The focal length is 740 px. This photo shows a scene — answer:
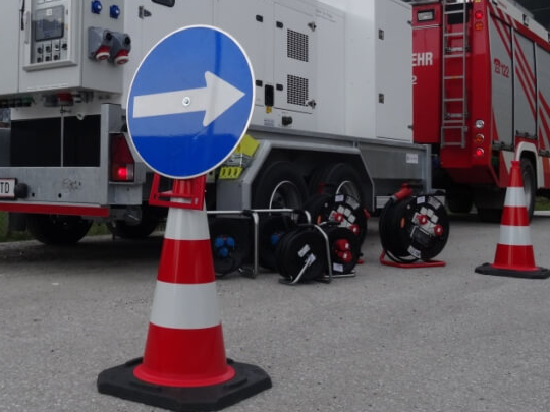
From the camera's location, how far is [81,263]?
7.67m

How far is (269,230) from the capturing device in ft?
23.5

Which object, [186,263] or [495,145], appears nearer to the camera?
[186,263]

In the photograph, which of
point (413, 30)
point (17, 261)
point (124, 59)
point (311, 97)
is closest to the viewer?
point (124, 59)

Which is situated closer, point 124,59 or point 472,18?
point 124,59

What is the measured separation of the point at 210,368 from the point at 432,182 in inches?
384

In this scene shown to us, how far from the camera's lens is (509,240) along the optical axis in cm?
742

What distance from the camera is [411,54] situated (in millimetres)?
10960

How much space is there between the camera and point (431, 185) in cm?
1172

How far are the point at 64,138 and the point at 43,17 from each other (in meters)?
1.16

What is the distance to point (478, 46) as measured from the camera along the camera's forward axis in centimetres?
1200

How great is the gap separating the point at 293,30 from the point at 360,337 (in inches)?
204

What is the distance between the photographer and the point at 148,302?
5.47 metres

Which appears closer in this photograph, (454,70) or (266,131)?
(266,131)

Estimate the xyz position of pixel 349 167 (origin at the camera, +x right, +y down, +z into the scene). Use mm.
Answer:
(867, -461, 8831)

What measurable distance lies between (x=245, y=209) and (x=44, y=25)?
249 cm

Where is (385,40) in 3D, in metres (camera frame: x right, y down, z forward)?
(1.50, -2.26, 10.17)

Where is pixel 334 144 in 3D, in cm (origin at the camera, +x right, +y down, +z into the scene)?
(68, -71, 861)

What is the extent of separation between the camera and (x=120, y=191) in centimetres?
609

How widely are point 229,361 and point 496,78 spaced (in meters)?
9.76

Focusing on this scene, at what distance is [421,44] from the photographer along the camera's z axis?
41.1 ft

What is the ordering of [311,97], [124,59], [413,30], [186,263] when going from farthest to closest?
[413,30] → [311,97] → [124,59] → [186,263]

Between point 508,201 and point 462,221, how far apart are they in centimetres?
779
